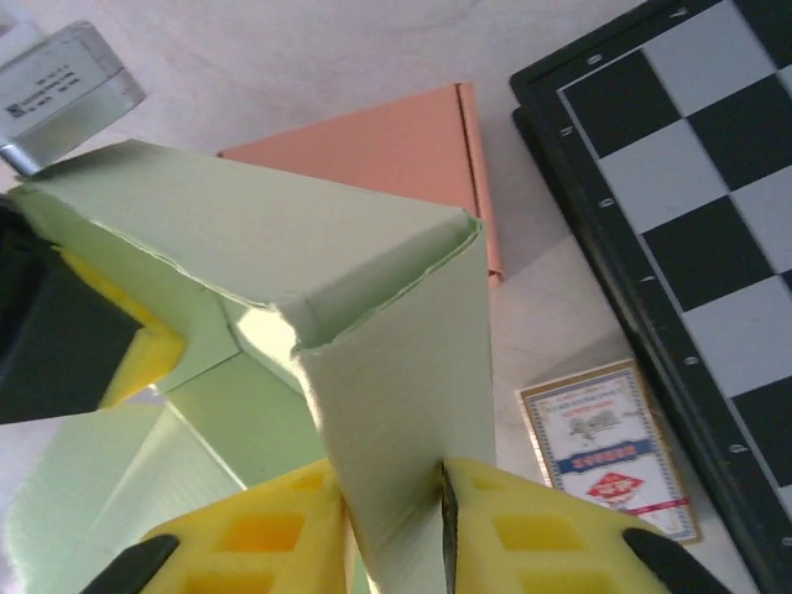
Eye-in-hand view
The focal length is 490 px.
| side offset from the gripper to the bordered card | right by 99 millimetres |
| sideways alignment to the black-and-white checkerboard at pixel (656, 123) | right by 120 millimetres |
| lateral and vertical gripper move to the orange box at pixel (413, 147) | right by 10 millimetres; up by 31 millimetres |
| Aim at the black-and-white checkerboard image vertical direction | up |
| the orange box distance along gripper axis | 193 millimetres |
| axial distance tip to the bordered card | 117 millimetres |
